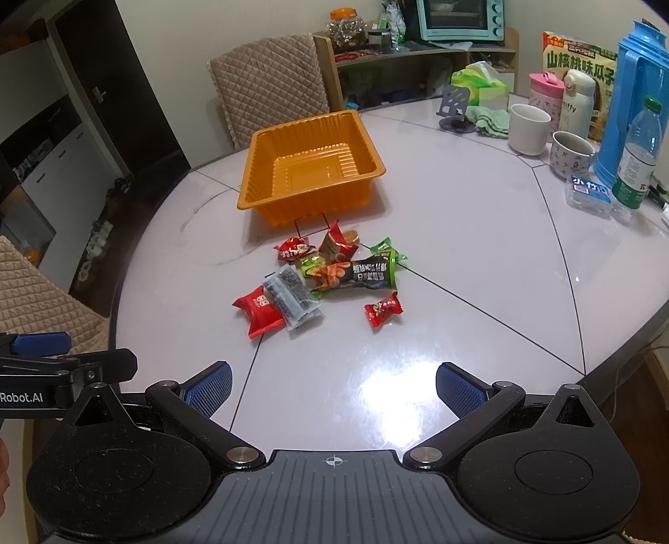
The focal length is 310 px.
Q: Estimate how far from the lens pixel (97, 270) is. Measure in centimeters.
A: 180.9 centimeters
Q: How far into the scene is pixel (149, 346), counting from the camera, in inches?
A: 15.4 inches
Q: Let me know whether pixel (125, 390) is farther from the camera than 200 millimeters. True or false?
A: True
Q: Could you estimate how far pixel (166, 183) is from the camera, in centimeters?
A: 232.1 centimeters
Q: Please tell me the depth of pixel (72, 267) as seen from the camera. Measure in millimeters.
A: 1697 millimeters
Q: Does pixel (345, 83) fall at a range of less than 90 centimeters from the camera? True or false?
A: False
